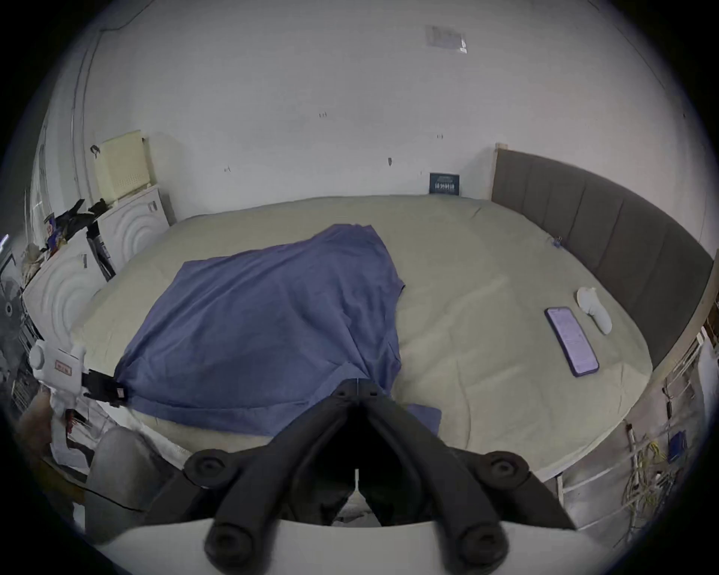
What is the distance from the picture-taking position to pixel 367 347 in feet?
0.987

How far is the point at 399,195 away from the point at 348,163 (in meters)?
0.325

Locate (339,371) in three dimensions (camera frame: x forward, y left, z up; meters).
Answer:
(0.256, 0.026, -0.106)

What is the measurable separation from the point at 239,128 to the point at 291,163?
409 millimetres

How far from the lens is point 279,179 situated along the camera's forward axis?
1065 millimetres

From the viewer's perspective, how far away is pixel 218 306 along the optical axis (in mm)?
383

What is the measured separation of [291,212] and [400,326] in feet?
2.538

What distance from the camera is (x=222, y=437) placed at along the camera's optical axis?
0.198 metres

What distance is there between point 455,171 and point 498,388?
113.6cm

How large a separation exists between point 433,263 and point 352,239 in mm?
214

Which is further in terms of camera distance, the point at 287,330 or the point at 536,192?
the point at 536,192

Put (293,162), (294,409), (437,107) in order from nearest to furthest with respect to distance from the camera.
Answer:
(294,409), (437,107), (293,162)

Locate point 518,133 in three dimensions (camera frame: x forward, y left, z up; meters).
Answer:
(0.764, -0.901, 0.879)

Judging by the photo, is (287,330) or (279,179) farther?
(279,179)

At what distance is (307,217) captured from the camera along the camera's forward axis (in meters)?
0.805

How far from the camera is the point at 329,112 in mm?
837

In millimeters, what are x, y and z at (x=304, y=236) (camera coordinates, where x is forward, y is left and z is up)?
(636, 172, 159)

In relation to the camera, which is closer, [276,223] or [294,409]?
[294,409]

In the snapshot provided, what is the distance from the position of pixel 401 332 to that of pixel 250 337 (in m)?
0.251

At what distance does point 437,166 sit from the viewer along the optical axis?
98.5 centimetres

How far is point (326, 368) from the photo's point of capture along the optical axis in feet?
0.905

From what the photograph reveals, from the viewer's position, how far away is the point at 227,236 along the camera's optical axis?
0.717 metres

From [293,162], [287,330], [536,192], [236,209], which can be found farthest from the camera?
[236,209]
